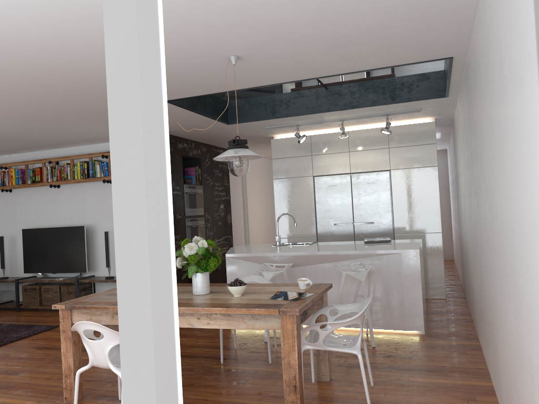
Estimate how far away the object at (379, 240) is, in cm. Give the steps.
Endpoints: (363, 241), (391, 239)
Actual size ≈ 32.5 cm
Size in pixels = √((391 - 363)² + (241 - 239)²) = 28 px
Focal length ≈ 470 px
Depth = focal length × actual size / size in pixels = 470 × 32.5 / 28 = 545.5 cm
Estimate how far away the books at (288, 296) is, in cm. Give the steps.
Endpoints: (269, 299), (311, 294)
Actual size ≈ 29.4 cm
Size in pixels = √((311 - 269)² + (299 - 294)²) = 42 px
Depth = focal length × actual size / size in pixels = 470 × 29.4 / 42 = 329.0 cm
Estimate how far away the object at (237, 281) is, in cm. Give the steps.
Endpoints: (227, 284), (246, 283)
Actual size ≈ 14.1 cm
Size in pixels = √((246 - 227)² + (284 - 283)²) = 19 px
Depth = focal length × actual size / size in pixels = 470 × 14.1 / 19 = 348.8 cm
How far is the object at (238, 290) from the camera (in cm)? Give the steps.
Endpoints: (227, 287), (246, 286)
Actual size ≈ 14.1 cm
Size in pixels = √((246 - 227)² + (287 - 286)²) = 19 px
Depth = focal length × actual size / size in pixels = 470 × 14.1 / 19 = 348.8 cm
